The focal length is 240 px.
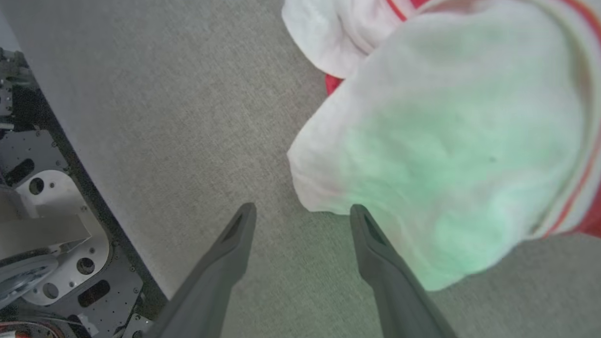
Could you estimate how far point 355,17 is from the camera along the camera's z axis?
0.11 m

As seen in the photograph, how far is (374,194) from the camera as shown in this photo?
0.11 m

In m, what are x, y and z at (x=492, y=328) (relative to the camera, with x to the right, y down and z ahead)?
(0.115, 0.097, 0.141)

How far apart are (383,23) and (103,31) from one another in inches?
6.50

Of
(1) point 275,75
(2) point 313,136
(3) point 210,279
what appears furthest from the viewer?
(1) point 275,75

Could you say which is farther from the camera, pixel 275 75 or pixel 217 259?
pixel 275 75

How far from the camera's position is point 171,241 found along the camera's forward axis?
14.9 centimetres

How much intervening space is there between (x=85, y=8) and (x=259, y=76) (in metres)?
0.12

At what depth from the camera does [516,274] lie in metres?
0.14

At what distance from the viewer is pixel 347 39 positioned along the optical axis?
0.12 metres

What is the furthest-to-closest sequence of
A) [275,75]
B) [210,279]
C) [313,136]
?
[275,75], [313,136], [210,279]

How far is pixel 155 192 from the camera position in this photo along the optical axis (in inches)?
5.83

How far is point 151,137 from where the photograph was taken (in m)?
0.14

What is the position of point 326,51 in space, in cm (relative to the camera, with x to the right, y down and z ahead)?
(1.3, -6.0, 12.2)

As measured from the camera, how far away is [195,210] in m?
0.15

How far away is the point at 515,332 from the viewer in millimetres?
140

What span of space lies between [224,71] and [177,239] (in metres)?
0.11

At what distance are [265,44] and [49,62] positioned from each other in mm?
150

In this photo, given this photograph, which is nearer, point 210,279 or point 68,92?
point 210,279

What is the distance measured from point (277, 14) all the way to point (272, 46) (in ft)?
0.06

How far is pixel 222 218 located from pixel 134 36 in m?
0.12

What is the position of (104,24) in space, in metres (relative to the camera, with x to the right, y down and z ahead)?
(-0.122, -0.090, 0.142)

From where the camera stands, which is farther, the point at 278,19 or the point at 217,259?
the point at 278,19
